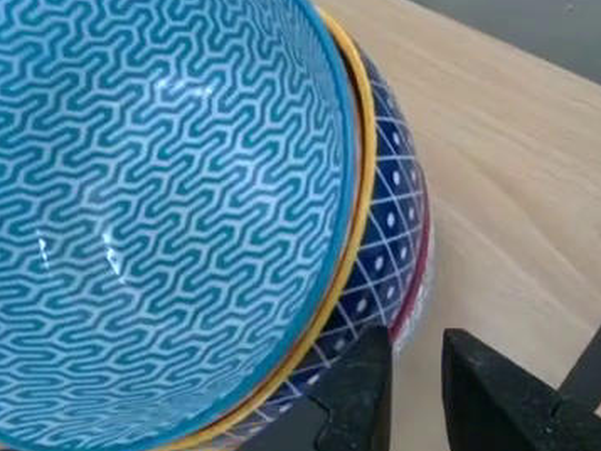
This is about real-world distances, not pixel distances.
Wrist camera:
Query: distance the spot at pixel x=519, y=295 and the spot at pixel x=527, y=297
Result: 0.3 cm.
Query: Give the 3D distance separating the spot at pixel x=585, y=150 and the spot at pixel x=583, y=108.
Result: 1.7 cm.
Query: Estimate how far from the lens the spot at pixel x=585, y=150 is.
Result: 18.9 cm.
Query: What's the z-distance of the spot at pixel x=527, y=297 from the camera?
Result: 18.0 cm.
Query: How distant is the spot at pixel x=521, y=221 from the spot at pixel x=372, y=54?
Result: 9.9 cm.
